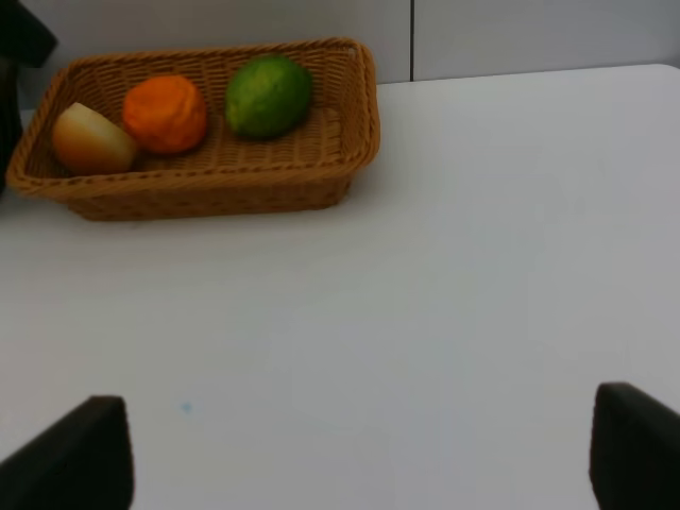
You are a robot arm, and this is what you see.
please estimate depth for the spot at [186, 88]
Answer:
59.2 cm
Estimate the distance from the camera to the spot at [387, 398].
Answer:
41.5 cm
how far away is the spot at [355, 272] from the camera in this shot
Answer:
49.8 cm
The spot at [234, 232] closer than 81 cm to the lens?
Answer:
Yes
does the spot at [616, 352] exceed 100 cm in distance from the camera
Answer:
No
